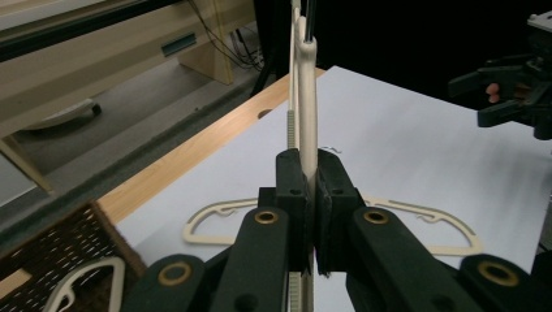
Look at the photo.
Question: Compare the surface at column 155, row 187 with the surface at column 164, row 95: which one is closer to the camera?
Answer: When the surface at column 155, row 187 and the surface at column 164, row 95 are compared by distance to the camera, the closer is the surface at column 155, row 187.

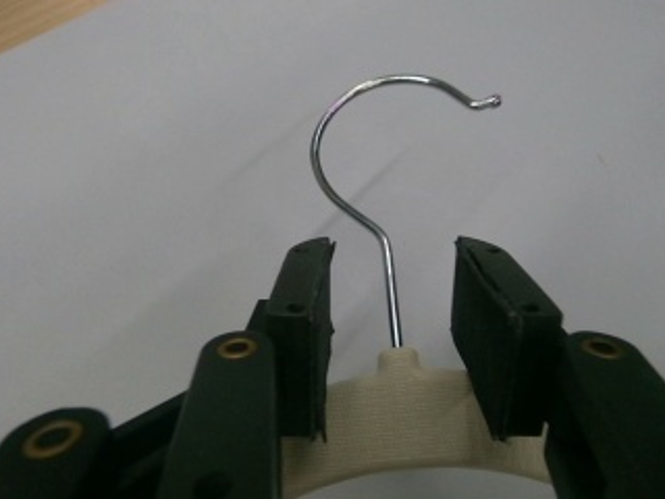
Question: Compare the surface at column 412, row 269 with the surface at column 416, row 123: which one is closer to the camera?
Answer: When the surface at column 412, row 269 and the surface at column 416, row 123 are compared by distance to the camera, the closer is the surface at column 412, row 269.

